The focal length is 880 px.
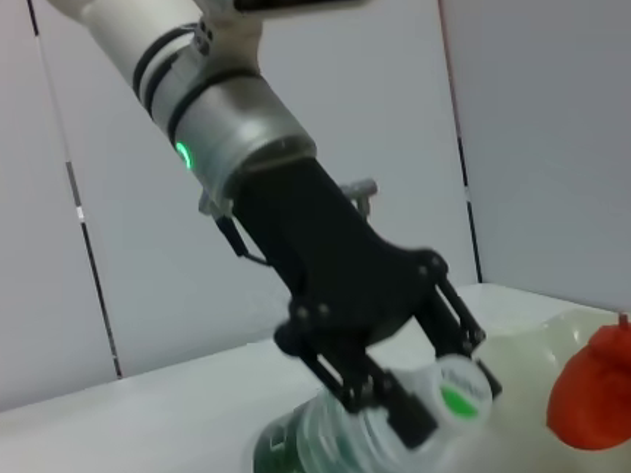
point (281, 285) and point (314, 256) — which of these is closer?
point (314, 256)

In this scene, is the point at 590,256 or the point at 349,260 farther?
the point at 590,256

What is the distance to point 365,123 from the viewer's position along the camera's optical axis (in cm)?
93.8

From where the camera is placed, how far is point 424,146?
0.96m

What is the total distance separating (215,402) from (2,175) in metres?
0.30

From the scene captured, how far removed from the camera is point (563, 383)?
494 millimetres

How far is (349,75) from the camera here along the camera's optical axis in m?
0.93

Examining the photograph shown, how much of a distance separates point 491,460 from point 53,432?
0.38 metres

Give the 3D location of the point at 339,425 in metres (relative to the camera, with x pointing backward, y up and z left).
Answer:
(-0.387, -0.084, -0.011)

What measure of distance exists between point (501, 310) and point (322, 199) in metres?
0.51

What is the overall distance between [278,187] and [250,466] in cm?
26.6

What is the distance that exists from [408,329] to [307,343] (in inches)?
19.48

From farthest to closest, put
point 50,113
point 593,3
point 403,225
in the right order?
point 403,225, point 50,113, point 593,3

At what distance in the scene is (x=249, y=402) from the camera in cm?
72.4

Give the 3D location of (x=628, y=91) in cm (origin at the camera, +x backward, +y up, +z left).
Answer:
(-71.6, 11.7, -25.3)

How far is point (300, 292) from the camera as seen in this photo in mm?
374

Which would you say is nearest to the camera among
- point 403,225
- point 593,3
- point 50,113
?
point 593,3

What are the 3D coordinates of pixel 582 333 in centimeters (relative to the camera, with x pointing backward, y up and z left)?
(-59.1, -6.6, -18.0)

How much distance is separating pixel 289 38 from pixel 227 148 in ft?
1.76

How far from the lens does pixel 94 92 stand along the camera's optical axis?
2.815 feet

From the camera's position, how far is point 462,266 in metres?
0.99

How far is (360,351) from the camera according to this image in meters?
0.36
